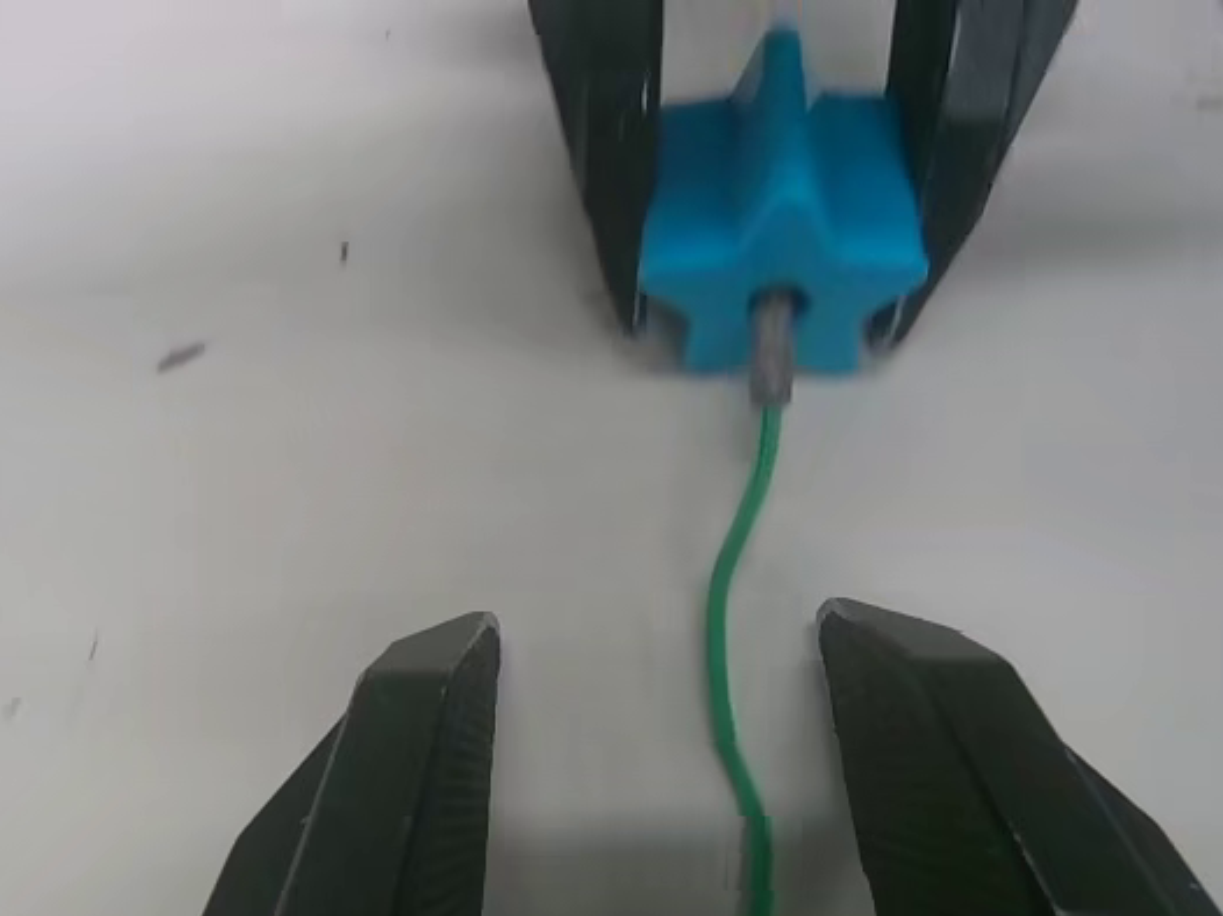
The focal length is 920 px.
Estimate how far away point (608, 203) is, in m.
0.107
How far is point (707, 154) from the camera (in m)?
0.107
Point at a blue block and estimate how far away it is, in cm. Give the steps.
Location: (782, 189)
Endpoints: (653, 197), (913, 202)
Apparent size = √((913 - 653)² + (202 - 197)²) = 260 px
Actual size ≈ 2.9 cm
Distance from the camera = focal length × actual size / apparent size = 920 × 2.9 / 260 = 10.3 cm
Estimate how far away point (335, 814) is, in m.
0.063
